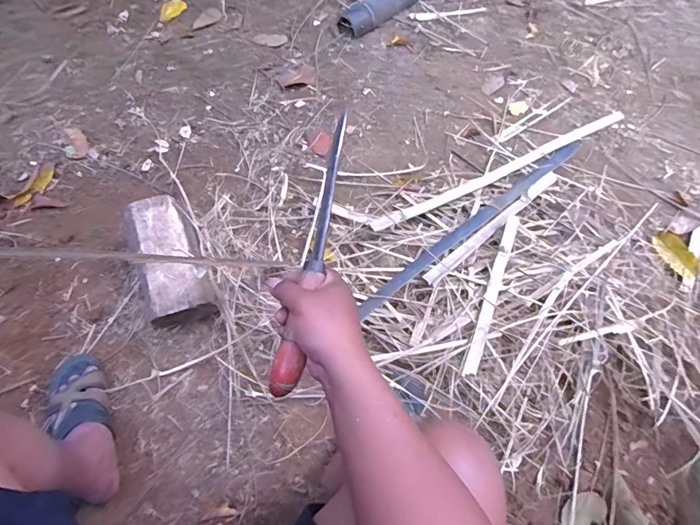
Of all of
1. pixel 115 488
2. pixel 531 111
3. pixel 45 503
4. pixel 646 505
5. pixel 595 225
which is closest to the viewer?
pixel 45 503

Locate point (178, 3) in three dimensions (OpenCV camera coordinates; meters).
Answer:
(-0.554, -0.834, 1.376)

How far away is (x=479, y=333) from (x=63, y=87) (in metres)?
1.296

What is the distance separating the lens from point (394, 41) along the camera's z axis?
4.541 ft

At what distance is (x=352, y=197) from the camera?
1104mm

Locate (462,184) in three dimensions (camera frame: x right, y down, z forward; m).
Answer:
(0.291, -0.201, 1.134)

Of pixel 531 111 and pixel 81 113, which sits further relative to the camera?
pixel 531 111

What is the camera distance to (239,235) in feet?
3.361

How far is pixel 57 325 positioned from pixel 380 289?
2.256 feet

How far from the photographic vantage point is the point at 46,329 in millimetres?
888

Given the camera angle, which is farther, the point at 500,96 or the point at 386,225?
the point at 500,96

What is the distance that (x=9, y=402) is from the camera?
813 mm

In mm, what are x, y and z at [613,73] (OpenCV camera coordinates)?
(821, -592, 1378)

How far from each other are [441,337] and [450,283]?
0.128m

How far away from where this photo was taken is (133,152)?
44.10 inches

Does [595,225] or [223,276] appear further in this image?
[595,225]

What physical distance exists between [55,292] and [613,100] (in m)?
1.594

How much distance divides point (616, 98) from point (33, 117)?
1.674 metres

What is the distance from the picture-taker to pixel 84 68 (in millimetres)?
1244

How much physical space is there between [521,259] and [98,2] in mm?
1505

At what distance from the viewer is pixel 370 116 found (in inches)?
48.19

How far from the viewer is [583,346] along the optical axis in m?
0.958

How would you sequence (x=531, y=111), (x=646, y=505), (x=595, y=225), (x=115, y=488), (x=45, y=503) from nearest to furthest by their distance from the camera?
(x=45, y=503) → (x=115, y=488) → (x=646, y=505) → (x=595, y=225) → (x=531, y=111)
